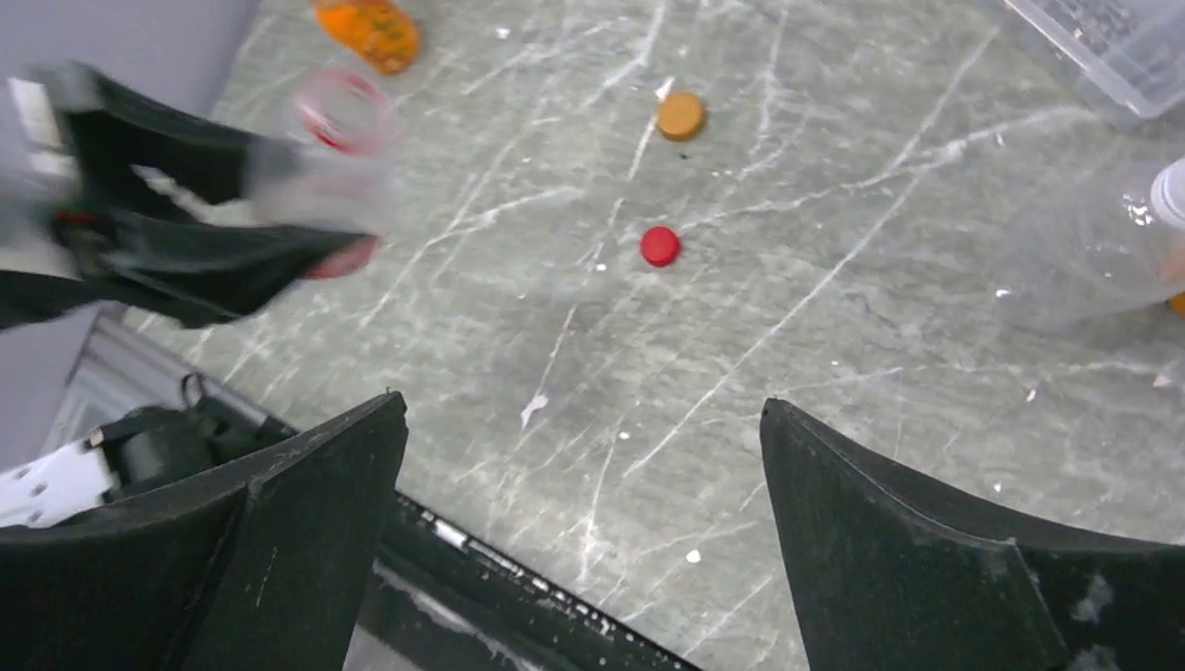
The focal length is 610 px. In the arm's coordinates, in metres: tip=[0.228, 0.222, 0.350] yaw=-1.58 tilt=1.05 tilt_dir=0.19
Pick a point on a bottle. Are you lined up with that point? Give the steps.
Bottle: at (1092, 257)
Going straight down, the gripper lands at: (741, 419)
Error right in the picture ≈ 0.186 m
Error up in the picture ≈ 0.076 m
Picture right, in the arm's axes = (cos(yaw), sin(yaw)) = (cos(-1.58), sin(-1.58)) = (-0.009, -1.000)
Picture up, in the arm's axes = (-sin(yaw), cos(yaw)) = (1.000, -0.009)
Move = error right × picture right + error up × picture up = 0.186 × (-0.009, -1.000) + 0.076 × (1.000, -0.009) = (0.074, -0.187) m
Target = tip + move = (0.228, 0.222) + (0.074, -0.187) = (0.302, 0.035) m
Distance to move = √(0.074² + (-0.187)²) = 0.201 m
Lined up (within 0.02 m)? 0.201 ≥ 0.02, so no
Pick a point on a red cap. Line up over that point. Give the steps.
Red cap: at (660, 241)
Going straight down, the gripper lands at: (741, 419)
Error right in the picture ≈ -0.059 m
Error up in the picture ≈ 0.144 m
Picture right, in the arm's axes = (cos(yaw), sin(yaw)) = (cos(-1.58), sin(-1.58)) = (-0.009, -1.000)
Picture up, in the arm's axes = (-sin(yaw), cos(yaw)) = (1.000, -0.009)
Move = error right × picture right + error up × picture up = -0.059 × (-0.009, -1.000) + 0.144 × (1.000, -0.009) = (0.145, 0.058) m
Target = tip + move = (0.228, 0.222) + (0.145, 0.058) = (0.373, 0.280) m
Distance to move = √(0.145² + 0.058²) = 0.156 m
Already lined up (within 0.02 m)? 0.156 ≥ 0.02, so no
